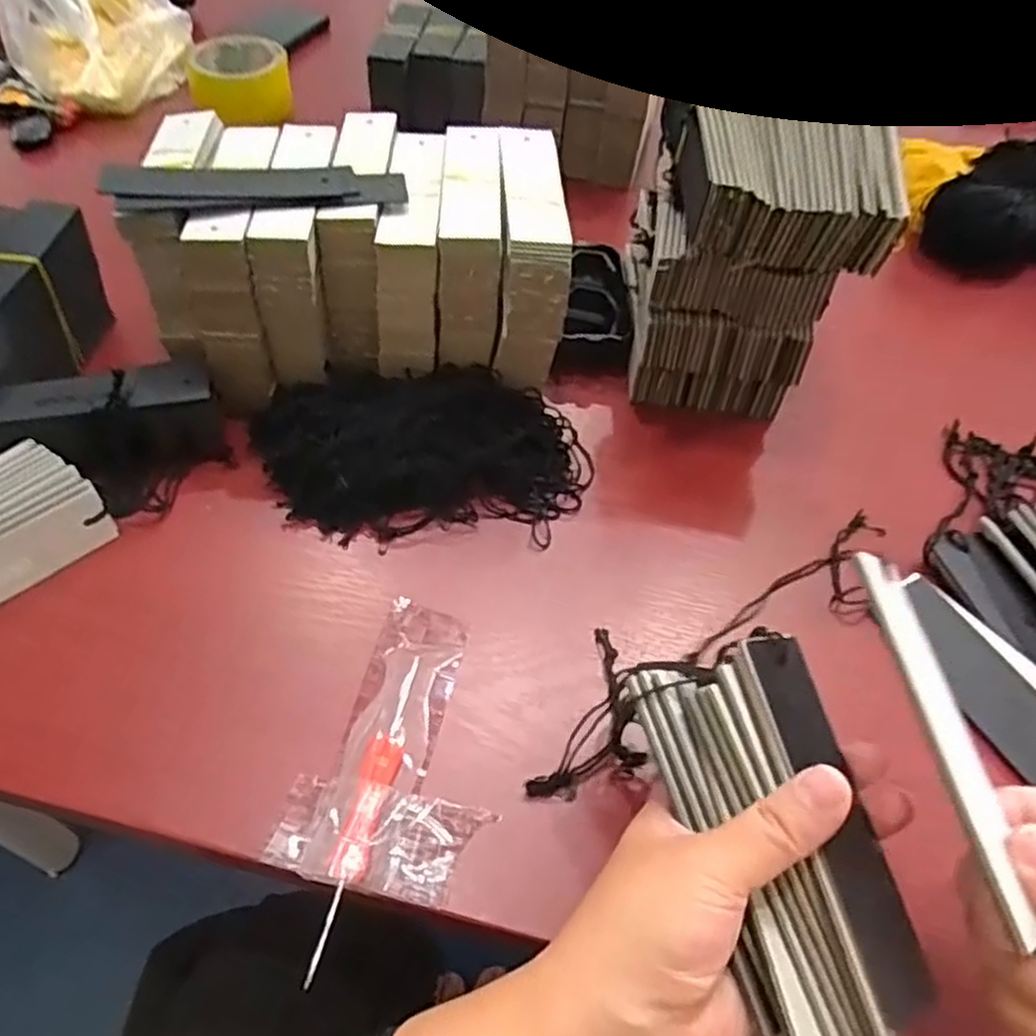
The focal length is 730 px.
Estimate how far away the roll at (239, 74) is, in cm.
71.2
